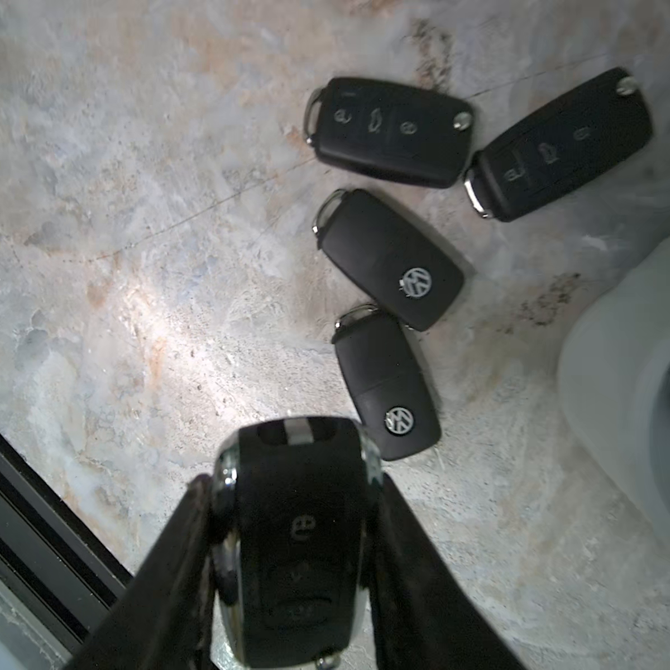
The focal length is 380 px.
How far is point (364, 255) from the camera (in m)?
0.167
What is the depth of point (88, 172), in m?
0.187
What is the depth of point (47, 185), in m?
0.188
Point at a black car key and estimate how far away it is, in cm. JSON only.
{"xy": [585, 131], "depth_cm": 15.6}
